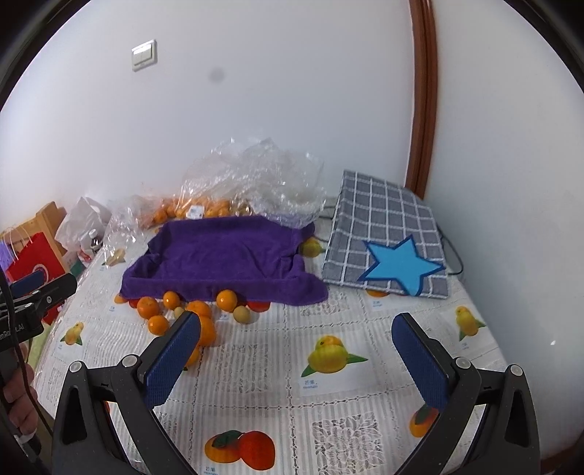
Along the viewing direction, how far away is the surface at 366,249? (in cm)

42.4 centimeters.

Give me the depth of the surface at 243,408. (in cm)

21.7 centimeters.

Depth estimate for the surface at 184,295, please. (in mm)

349 millimeters.

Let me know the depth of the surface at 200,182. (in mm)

571 millimeters.

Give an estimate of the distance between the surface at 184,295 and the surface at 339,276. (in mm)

267 millimeters.

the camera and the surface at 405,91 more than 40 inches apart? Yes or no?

No.

